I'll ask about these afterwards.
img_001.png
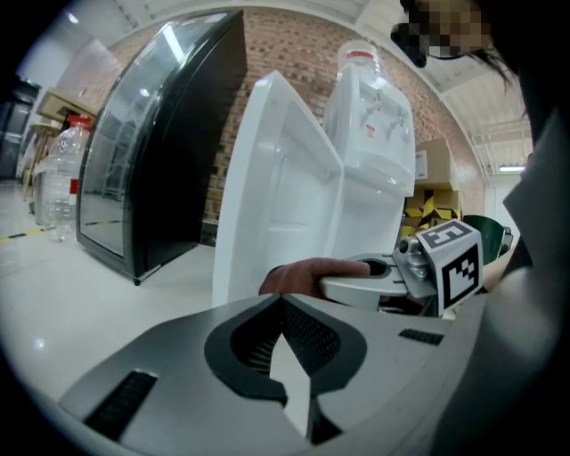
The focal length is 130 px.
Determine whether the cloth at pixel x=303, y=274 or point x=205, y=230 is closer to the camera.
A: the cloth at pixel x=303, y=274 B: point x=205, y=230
A

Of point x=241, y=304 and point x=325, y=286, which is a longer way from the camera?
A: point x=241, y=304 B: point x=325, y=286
B

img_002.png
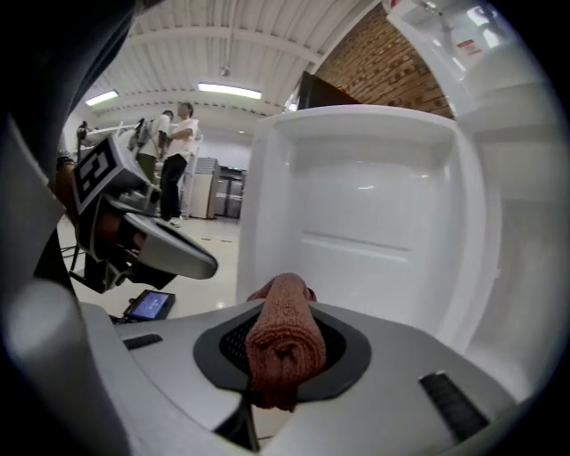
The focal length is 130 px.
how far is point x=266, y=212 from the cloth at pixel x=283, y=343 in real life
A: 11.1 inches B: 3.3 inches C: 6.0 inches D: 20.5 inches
C

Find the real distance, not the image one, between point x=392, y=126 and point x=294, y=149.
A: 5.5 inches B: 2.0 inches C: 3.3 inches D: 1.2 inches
A

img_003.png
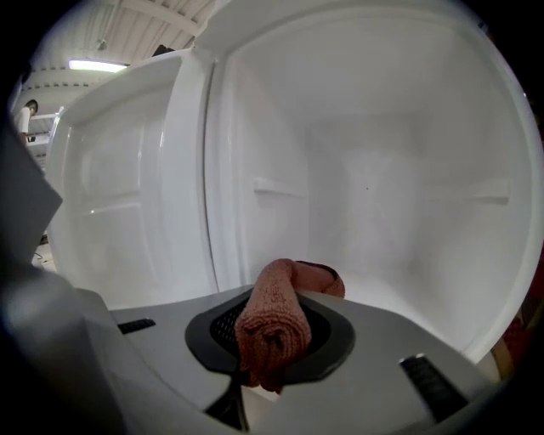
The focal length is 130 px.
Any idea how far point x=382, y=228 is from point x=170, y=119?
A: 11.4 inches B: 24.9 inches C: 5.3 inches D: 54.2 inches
A

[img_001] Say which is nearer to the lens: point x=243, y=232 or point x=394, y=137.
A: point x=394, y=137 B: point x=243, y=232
B

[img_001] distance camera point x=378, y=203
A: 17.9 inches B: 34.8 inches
A

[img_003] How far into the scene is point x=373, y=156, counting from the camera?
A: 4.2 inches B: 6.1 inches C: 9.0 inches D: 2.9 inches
B

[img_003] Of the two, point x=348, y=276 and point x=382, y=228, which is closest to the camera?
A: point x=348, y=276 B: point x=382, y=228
B

